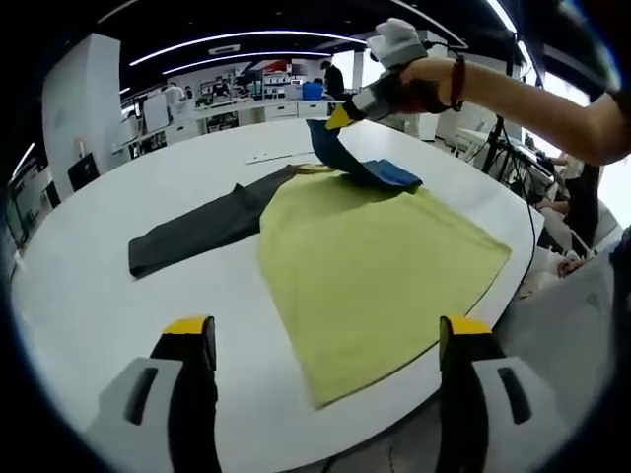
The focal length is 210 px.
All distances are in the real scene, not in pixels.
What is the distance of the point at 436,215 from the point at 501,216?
21.2 cm

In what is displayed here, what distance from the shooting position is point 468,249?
0.270m

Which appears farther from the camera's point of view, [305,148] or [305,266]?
[305,148]

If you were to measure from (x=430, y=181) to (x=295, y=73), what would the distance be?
233.26 inches

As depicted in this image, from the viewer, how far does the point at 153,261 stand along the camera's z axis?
0.226m

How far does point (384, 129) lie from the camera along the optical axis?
0.896 m

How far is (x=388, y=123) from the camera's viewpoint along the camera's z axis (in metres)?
2.563

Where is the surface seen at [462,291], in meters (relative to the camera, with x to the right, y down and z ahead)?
(0.175, 0.075, 0.213)

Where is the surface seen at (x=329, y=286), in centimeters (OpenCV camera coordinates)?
(0.6, 6.0, 22.3)

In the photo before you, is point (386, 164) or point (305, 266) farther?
point (386, 164)

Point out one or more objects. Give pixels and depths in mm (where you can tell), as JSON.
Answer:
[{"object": "dark grey sleeve", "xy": [197, 233], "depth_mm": 280}, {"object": "wide yellow-green panel", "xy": [375, 256], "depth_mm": 260}, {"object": "white table", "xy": [89, 287]}]

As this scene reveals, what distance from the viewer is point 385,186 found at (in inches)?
15.58

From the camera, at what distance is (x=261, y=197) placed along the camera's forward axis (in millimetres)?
361

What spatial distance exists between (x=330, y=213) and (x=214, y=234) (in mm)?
182

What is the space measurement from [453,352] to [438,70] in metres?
0.268

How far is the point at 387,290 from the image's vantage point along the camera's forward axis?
21.9cm

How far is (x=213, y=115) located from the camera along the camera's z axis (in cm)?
173.9

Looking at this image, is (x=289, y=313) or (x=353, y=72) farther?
(x=353, y=72)
